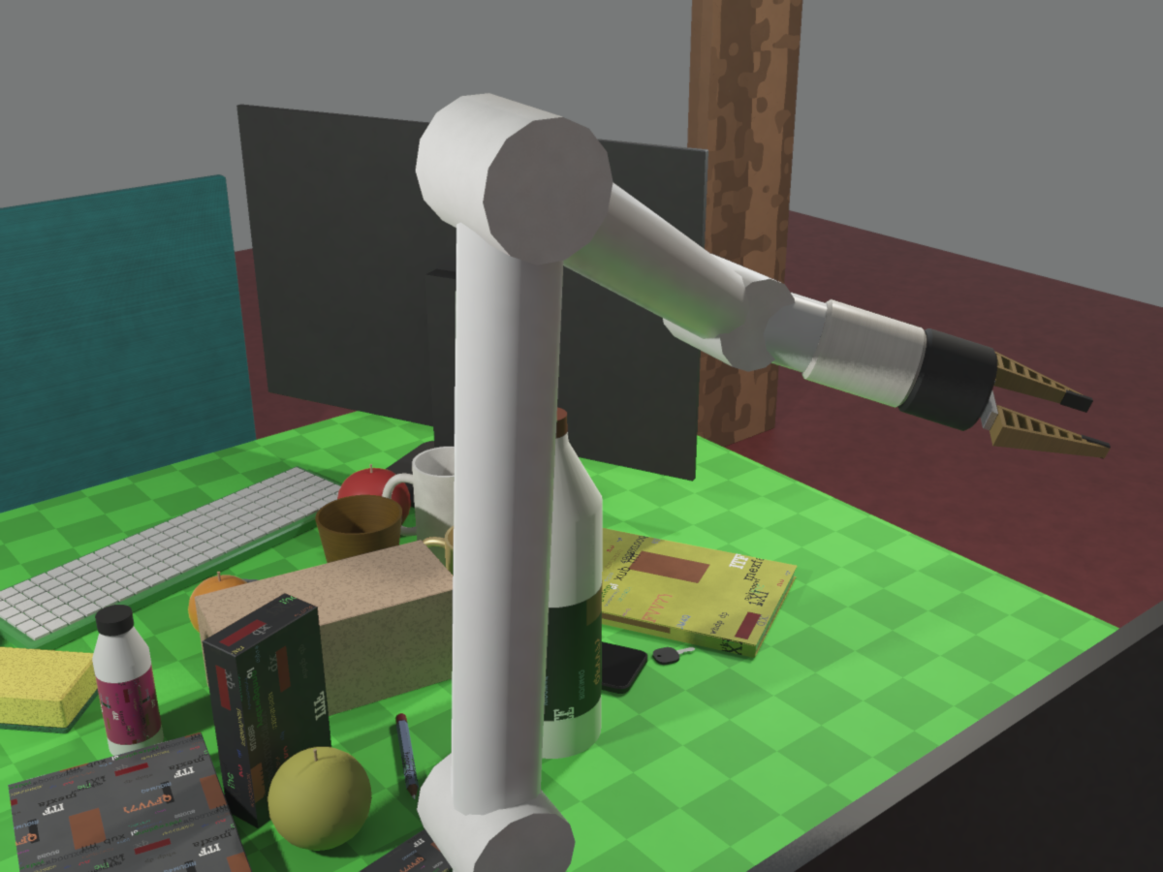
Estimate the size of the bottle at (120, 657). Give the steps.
Physical size: about 13.2 cm
Edges: (111, 606), (137, 748)
Size in pixels = sqrt((137 - 111)^2 + (748 - 606)^2) = 144 px
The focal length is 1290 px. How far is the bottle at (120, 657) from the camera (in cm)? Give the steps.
Depth = focal length * physical size / size in pixels = 1290 * 13.2 / 144 = 118.2 cm
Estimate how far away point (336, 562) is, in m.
1.246
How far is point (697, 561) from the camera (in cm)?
141.5
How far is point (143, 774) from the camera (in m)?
1.065
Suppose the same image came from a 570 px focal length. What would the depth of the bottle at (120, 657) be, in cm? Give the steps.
Depth = focal length * physical size / size in pixels = 570 * 13.2 / 144 = 52.2 cm
